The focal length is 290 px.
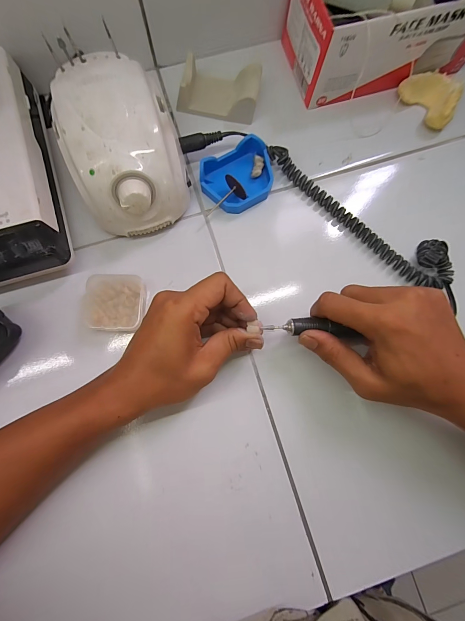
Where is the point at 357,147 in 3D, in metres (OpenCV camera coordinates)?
(0.147, -0.191, 0.339)

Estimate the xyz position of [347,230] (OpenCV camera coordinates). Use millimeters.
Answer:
(128, -89, 321)

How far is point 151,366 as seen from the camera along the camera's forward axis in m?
0.223

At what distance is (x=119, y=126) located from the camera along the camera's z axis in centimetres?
24.4

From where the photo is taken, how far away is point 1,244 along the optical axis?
0.806ft

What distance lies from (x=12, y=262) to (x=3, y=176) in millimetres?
73

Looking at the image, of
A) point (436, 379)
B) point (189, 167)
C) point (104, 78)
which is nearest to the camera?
point (436, 379)

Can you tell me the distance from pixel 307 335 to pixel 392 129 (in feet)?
0.916

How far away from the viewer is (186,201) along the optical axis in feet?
0.995

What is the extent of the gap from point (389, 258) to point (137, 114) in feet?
0.925

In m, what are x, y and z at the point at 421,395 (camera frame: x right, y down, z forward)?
(0.144, 0.064, 0.220)

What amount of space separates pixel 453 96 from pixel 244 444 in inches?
17.43

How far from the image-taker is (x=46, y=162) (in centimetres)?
28.8

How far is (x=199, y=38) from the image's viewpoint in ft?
1.094

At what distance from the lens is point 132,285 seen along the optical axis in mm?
295

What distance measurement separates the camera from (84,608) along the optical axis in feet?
0.884

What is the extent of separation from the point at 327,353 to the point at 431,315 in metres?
0.082

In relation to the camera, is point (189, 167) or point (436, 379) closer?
point (436, 379)

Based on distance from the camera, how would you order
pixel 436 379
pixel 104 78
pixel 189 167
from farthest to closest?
pixel 189 167, pixel 104 78, pixel 436 379

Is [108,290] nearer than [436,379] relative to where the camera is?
No

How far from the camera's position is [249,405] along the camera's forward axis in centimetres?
28.9

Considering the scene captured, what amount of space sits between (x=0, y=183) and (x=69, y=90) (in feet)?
0.326

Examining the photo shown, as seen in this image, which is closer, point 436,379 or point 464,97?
point 436,379
